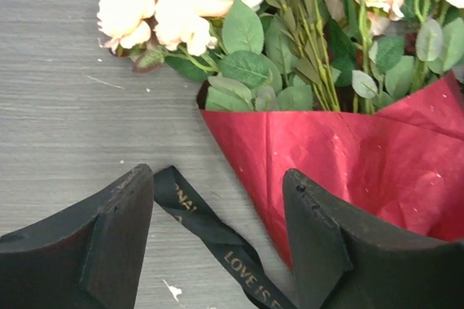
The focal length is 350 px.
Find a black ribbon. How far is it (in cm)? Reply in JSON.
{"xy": [177, 198], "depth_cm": 31.5}
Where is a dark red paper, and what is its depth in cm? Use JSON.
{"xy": [400, 160], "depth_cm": 30.4}
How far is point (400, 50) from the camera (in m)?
0.32
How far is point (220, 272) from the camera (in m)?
0.32
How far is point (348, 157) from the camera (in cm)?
26.2
